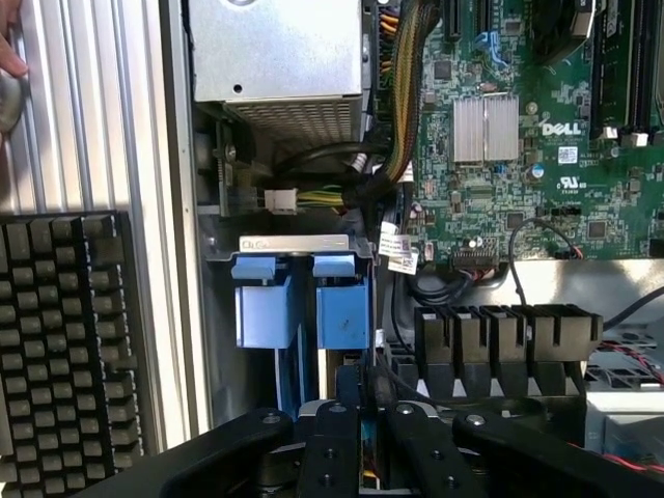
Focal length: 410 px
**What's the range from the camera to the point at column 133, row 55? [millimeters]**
319 mm

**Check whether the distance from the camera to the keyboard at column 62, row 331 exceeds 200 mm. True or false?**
true

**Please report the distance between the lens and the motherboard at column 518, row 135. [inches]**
11.0 in

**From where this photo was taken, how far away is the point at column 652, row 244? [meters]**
0.289 m

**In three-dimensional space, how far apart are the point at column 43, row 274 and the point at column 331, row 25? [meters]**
0.288 m

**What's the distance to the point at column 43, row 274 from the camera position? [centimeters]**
30.5 cm

